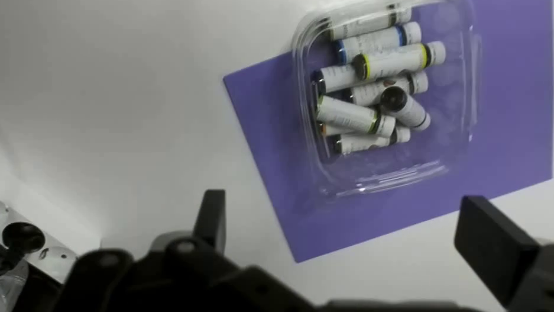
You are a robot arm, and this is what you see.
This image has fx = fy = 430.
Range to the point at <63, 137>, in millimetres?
It's 421 millimetres away.

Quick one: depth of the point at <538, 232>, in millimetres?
584 millimetres, roughly.

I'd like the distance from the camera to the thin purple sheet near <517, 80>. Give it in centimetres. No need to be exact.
47 centimetres, roughly.

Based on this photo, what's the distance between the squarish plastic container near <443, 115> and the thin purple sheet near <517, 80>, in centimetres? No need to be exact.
approx 8 centimetres

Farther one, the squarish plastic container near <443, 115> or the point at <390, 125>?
The squarish plastic container near <443, 115> is more distant.

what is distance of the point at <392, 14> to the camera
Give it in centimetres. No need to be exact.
40 centimetres, roughly.

